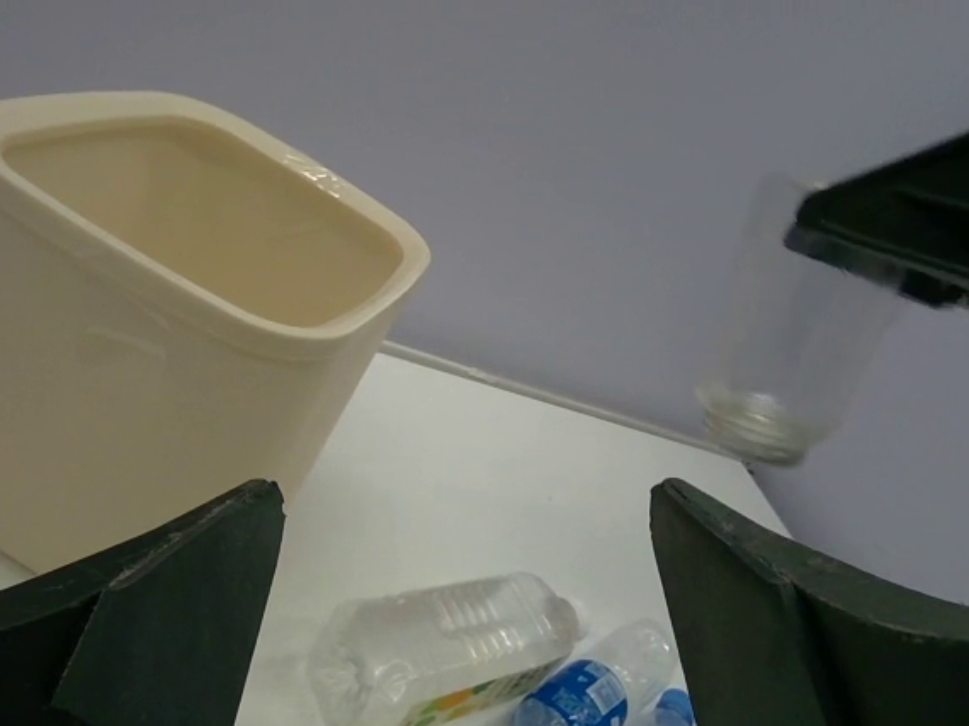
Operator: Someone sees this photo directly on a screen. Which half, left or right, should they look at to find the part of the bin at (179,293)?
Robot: Left
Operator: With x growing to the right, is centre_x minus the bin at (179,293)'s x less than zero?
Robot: No
